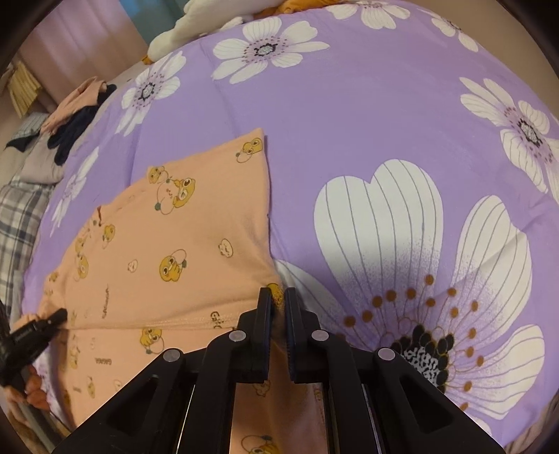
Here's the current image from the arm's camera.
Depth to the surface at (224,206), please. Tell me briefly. Around 14.9 centimeters.
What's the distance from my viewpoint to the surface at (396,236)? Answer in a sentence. Its depth is about 11.3 centimeters.
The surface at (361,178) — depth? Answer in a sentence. I'd say 13.6 centimeters.
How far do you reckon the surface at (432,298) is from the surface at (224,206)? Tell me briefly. About 14.5 centimeters apart.
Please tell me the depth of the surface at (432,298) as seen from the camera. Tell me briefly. Roughly 9.2 centimeters.
